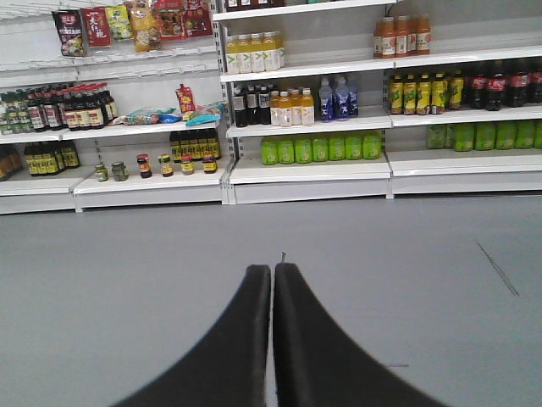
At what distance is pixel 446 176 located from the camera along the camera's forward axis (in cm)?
217.4

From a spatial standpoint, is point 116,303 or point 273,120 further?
point 273,120

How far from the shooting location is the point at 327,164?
2384mm

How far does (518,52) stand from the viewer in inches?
78.54

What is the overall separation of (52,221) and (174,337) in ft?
4.498

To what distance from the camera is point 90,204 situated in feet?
8.088

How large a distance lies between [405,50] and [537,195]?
988mm

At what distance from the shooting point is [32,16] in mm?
2426

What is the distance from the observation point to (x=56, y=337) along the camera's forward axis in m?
1.495

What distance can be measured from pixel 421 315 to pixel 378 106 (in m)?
1.369

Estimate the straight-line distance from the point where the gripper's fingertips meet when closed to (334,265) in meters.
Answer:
1.658

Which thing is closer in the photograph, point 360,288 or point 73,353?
point 73,353

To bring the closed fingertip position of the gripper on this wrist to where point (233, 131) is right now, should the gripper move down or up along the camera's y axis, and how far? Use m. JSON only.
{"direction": "up", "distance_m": 0.354}

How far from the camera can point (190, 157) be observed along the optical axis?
8.161 ft

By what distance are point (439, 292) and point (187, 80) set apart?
1809 mm

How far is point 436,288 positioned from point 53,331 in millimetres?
1398

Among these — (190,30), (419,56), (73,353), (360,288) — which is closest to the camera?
(73,353)

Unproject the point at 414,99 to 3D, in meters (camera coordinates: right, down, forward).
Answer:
(0.747, -0.471, 2.174)

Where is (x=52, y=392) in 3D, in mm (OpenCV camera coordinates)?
(-653, 604, 1269)

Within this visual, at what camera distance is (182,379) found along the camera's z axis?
0.065 meters

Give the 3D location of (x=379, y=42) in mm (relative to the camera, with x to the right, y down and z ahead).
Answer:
(569, -768, 2183)

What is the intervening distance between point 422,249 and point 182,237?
1118 millimetres

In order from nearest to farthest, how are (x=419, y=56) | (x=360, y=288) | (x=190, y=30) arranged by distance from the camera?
(x=360, y=288)
(x=419, y=56)
(x=190, y=30)

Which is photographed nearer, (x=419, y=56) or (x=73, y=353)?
(x=73, y=353)

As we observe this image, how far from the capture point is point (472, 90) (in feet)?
7.126

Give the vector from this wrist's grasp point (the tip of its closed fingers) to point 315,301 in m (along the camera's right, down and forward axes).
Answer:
(0.010, -0.006, -0.027)

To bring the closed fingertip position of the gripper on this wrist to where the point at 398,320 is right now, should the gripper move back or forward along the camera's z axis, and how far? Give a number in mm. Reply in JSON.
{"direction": "forward", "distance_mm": 1290}
